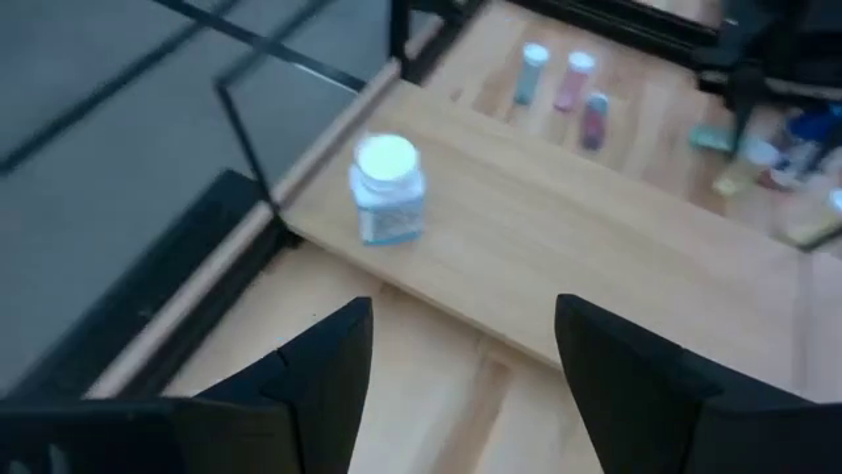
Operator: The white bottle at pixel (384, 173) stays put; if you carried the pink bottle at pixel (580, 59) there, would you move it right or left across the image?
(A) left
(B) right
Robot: A
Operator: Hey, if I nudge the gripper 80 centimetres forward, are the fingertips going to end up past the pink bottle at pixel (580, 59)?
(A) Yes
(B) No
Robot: A
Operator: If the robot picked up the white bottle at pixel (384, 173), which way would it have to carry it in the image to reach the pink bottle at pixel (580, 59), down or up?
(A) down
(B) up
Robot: B
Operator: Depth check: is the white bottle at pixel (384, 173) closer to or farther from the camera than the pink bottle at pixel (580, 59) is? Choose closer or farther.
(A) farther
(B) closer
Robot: B
